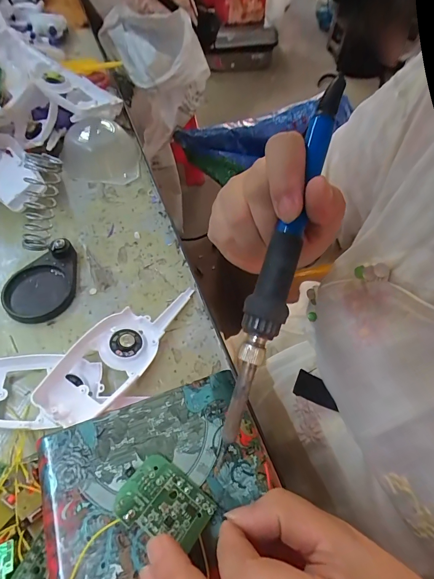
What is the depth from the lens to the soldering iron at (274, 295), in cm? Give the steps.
Edge pixels: (343, 76), (215, 465)
Actual size parallel to the image plane ≈ 21.9 cm
Size in the image = sqrt((343 - 215)^2 + (465 - 76)^2) = 410 px
Focal length ≈ 340 px
Distance from the camera = focal length * actual size / size in the image = 340 * 21.9 / 410 = 18.2 cm
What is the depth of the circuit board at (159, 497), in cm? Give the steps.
Edge pixels: (127, 480), (204, 529)
Actual size parallel to the image plane ≈ 4.5 cm
Size in the image = sqrt((204 - 127)^2 + (529 - 480)^2) = 91 px
Distance from the camera = focal length * actual size / size in the image = 340 * 4.5 / 91 = 16.8 cm
